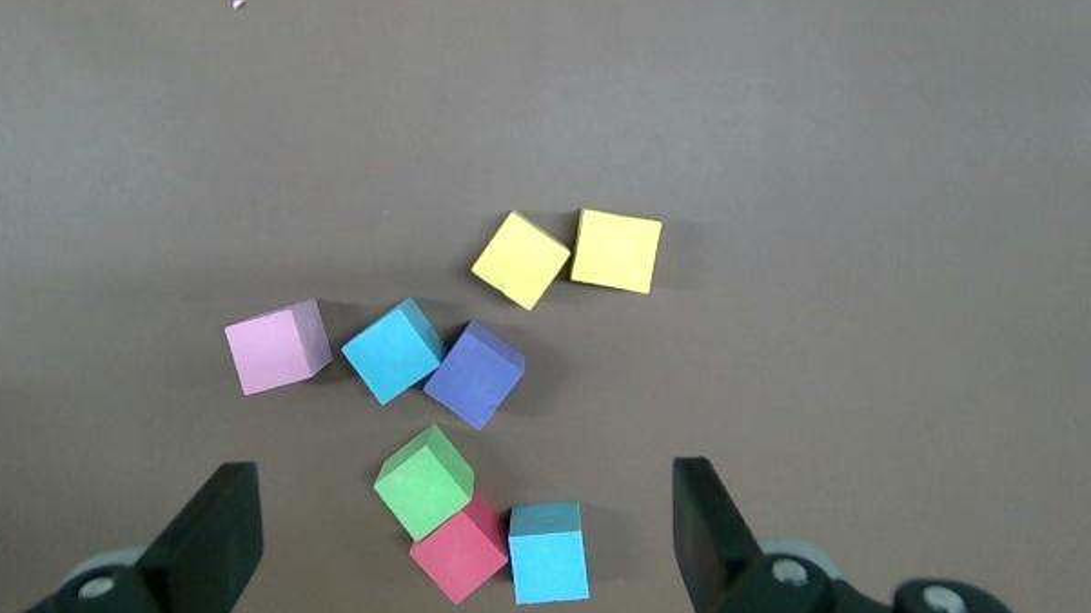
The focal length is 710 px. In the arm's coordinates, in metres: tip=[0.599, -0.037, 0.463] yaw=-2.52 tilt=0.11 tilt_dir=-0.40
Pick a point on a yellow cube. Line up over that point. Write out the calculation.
Yellow cube: pixel (520, 263)
Spot straight below the gripper: (525, 275)
Error right in the picture ≈ -0.004 m
Error up in the picture ≈ 0.009 m
Picture right, in the arm's axes = (cos(yaw), sin(yaw)) = (cos(-2.52), sin(-2.52)) = (-0.813, -0.582)
Picture up, in the arm's axes = (-sin(yaw), cos(yaw)) = (0.582, -0.813)
Move = error right × picture right + error up × picture up = -0.004 × (-0.813, -0.582) + 0.009 × (0.582, -0.813) = (0.008, -0.005) m
New position = tip + move = (0.599, -0.037) + (0.008, -0.005) = (0.607, -0.042) m
Length of the move = √(0.008² + (-0.005)²) = 0.009 m
Lined up before the move (within 0.02 m)? 0.009 < 0.02, so yes
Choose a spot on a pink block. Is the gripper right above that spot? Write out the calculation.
Pink block: pixel (282, 345)
Spot straight below the gripper: (525, 275)
Error right in the picture ≈ -0.200 m
Error up in the picture ≈ -0.056 m
Picture right, in the arm's axes = (cos(yaw), sin(yaw)) = (cos(-2.52), sin(-2.52)) = (-0.813, -0.582)
Picture up, in the arm's axes = (-sin(yaw), cos(yaw)) = (0.582, -0.813)
Move = error right × picture right + error up × picture up = -0.200 × (-0.813, -0.582) + (-0.056) × (0.582, -0.813) = (0.130, 0.162) m
New position = tip + move = (0.599, -0.037) + (0.130, 0.162) = (0.729, 0.125) m
Length of the move = √(0.130² + 0.162²) = 0.208 m
Lined up (within 0.02 m)? 0.208 ≥ 0.02, so no
